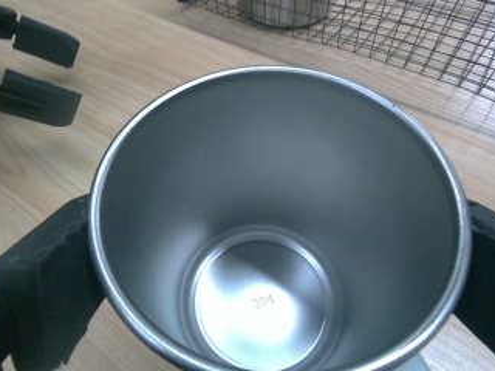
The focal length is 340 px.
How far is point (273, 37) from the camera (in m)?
0.293
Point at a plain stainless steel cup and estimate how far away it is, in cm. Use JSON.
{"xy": [280, 224], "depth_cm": 12.3}
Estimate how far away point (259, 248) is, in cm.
12.4
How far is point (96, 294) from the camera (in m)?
0.078
